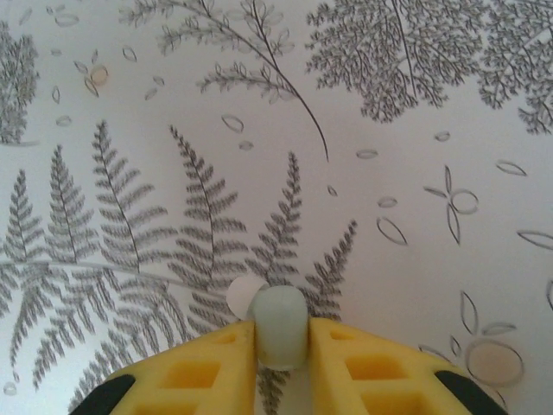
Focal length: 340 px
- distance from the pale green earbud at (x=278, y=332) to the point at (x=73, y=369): 7.3 cm
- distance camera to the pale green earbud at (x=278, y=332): 9.0 cm
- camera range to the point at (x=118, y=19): 12.9 cm
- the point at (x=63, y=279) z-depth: 11.6 cm
